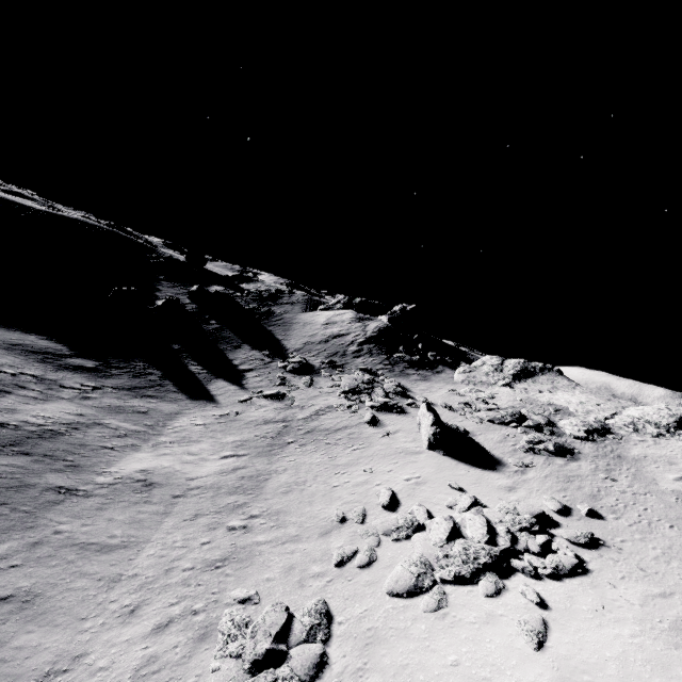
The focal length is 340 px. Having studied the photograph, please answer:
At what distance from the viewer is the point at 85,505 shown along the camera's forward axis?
1280 cm

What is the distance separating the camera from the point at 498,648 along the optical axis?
858cm

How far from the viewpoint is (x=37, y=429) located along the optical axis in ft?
52.2

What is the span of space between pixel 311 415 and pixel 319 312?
833 inches

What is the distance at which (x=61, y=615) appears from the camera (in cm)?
889

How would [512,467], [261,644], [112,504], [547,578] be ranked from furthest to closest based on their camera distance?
[512,467] > [112,504] > [547,578] > [261,644]

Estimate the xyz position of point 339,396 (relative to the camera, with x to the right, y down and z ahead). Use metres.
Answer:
(-0.12, 4.32, 26.36)

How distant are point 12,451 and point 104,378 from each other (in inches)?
395

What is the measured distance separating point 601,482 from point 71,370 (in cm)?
3148

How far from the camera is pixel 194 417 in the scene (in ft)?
72.7

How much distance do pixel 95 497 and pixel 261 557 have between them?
7.20m

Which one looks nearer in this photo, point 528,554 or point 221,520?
point 528,554

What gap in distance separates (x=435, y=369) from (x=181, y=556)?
85.1ft

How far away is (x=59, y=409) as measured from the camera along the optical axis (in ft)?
59.9

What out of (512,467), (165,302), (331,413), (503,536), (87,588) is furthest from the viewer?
(165,302)

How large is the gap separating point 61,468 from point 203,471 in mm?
5626

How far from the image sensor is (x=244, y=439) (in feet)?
67.1

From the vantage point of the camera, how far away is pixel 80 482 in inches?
549

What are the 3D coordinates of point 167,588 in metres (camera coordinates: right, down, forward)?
(-5.21, 7.45, 10.25)

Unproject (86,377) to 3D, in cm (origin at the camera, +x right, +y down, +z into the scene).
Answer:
(-1713, 248, 2298)

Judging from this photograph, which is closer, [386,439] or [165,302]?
[386,439]

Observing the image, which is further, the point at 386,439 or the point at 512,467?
the point at 386,439

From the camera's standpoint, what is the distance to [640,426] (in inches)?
835
